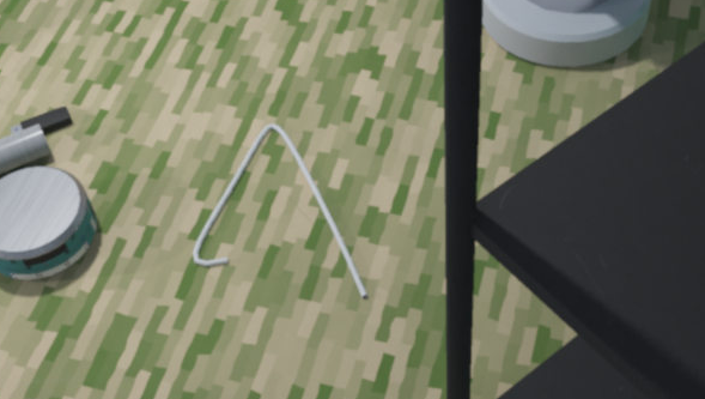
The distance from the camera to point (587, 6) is 0.82 meters.
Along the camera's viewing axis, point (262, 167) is 0.79 meters out.
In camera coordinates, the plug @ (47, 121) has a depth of 0.83 meters.
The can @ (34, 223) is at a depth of 0.73 meters.
